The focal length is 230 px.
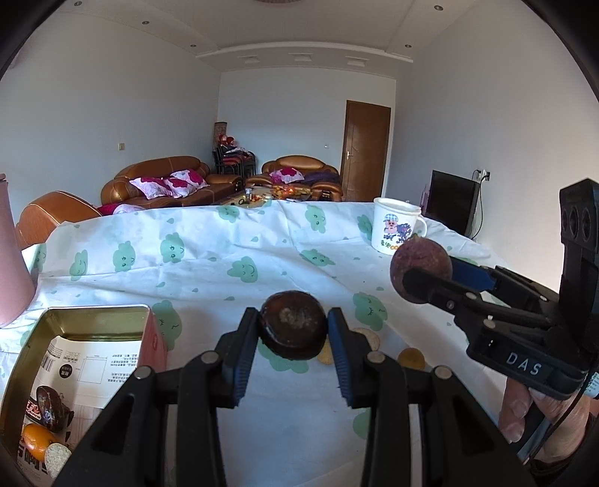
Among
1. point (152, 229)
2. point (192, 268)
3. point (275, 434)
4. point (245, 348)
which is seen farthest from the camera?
point (152, 229)

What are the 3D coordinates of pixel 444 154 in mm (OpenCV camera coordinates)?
(1597, -1072, 1845)

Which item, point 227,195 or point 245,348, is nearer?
point 245,348

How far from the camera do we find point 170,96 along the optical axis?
8.092ft

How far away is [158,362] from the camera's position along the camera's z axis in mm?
150

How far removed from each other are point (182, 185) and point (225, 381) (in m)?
2.847

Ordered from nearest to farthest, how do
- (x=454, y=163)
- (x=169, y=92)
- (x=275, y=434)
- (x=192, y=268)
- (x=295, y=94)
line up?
(x=275, y=434) → (x=192, y=268) → (x=454, y=163) → (x=169, y=92) → (x=295, y=94)

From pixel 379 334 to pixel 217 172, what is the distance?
4.309 metres

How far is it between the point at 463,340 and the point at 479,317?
188 millimetres

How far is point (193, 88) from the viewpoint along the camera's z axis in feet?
9.612

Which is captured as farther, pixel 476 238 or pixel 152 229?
pixel 476 238

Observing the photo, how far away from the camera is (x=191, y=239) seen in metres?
0.368

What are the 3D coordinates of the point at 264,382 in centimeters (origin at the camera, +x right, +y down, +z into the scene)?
(-2.4, 10.5, 16.9)

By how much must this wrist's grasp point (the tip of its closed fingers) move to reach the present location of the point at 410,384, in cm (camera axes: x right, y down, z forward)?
(4.2, 1.1, -6.6)

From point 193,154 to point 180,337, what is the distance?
4123mm

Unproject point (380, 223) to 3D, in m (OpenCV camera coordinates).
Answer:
(0.166, -0.063, 0.411)

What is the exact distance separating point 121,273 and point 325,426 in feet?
1.130

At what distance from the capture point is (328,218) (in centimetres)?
46.9

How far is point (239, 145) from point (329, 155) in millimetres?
1815

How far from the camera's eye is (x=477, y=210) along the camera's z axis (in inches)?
48.48

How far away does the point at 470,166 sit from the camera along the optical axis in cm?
139.7

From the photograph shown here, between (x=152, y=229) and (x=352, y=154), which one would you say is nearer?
(x=152, y=229)

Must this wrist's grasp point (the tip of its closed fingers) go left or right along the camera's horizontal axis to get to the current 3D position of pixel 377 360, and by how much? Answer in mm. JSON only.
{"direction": "right", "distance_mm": 31}

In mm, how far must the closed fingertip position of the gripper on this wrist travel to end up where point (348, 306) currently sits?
151

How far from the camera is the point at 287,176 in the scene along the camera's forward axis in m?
3.413

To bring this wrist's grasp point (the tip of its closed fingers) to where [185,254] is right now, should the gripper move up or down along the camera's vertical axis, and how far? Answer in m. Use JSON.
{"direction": "up", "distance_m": 0.038}

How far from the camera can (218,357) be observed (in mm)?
76
